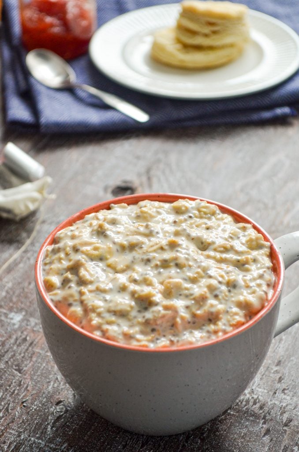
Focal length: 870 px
the biscuit @ (191, 53) end-to-end length	0.074 m
the orange rim of mug @ (161, 198) span	0.132 m
longest side of the overnight oats	0.121 m
